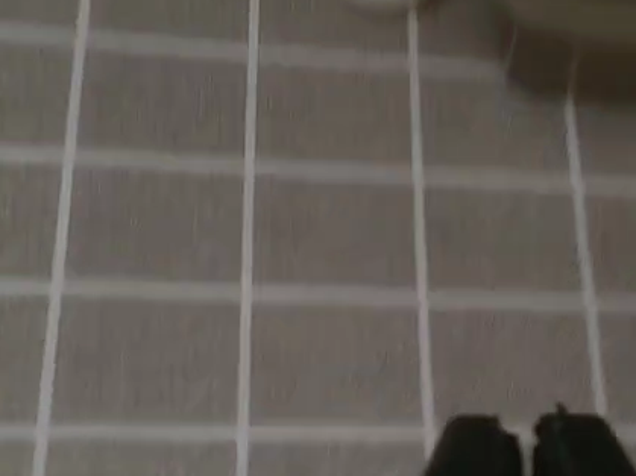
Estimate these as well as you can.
The real-world distance between the point at (336, 426) and the point at (348, 443) is approximately 5 millimetres.
The real-world distance between the point at (14, 85) and the point at (595, 291) is approximately 171 millimetres.
The real-world distance between the point at (525, 259) and the point at (583, 343) is approximately 29 millimetres.
Looking through the camera, the point at (525, 259) is about 386 millimetres away.
